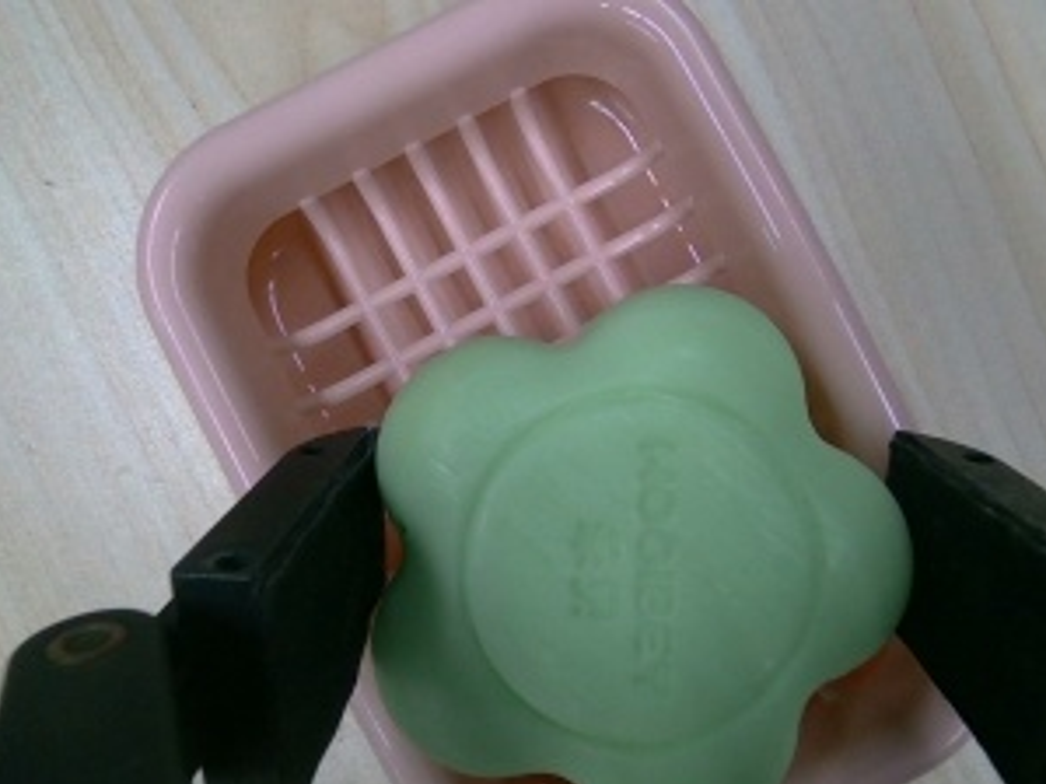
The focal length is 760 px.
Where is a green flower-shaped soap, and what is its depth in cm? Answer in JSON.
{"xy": [655, 572], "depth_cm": 8.2}
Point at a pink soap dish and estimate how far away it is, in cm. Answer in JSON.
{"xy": [523, 169], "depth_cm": 12.1}
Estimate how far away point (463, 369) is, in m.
0.074
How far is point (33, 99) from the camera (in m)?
0.132
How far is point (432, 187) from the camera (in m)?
0.115
